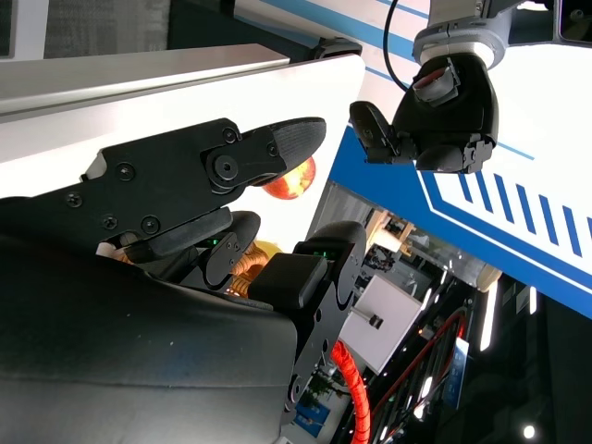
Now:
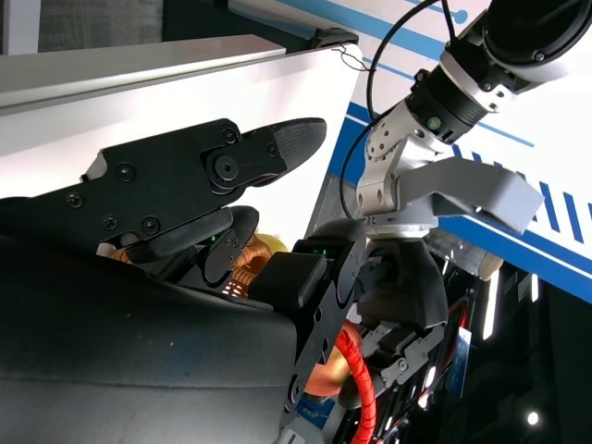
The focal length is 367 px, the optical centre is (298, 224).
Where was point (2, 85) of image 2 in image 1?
[5, 91]
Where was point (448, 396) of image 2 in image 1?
[444, 407]
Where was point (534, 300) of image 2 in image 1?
[532, 312]
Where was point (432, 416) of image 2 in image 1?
[427, 427]
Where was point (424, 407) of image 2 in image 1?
[419, 417]
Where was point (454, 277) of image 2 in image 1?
[452, 288]
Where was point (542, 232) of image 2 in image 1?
[540, 245]
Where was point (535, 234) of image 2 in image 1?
[532, 246]
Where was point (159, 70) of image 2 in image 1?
[162, 79]
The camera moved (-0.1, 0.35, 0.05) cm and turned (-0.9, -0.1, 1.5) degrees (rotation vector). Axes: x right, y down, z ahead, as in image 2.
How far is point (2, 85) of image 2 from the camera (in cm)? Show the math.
Match in image 1: (5, 91)
Lens distortion: small
Without the rotation = (5, 91) rotated by (0.9, 0.1, -1.5) degrees = (1, 92)
Disparity in y = 92 - 85 = 7 px, too small to triangulate
Depth: about 16.8 cm
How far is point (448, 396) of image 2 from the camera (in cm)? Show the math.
Match in image 1: (444, 407)
Lens distortion: small
Without the rotation = (444, 407) rotated by (0.9, 0.1, -1.5) degrees = (448, 396)
Disparity in x = 448 - 448 = 0 px, too small to triangulate
Depth: about 399.1 cm
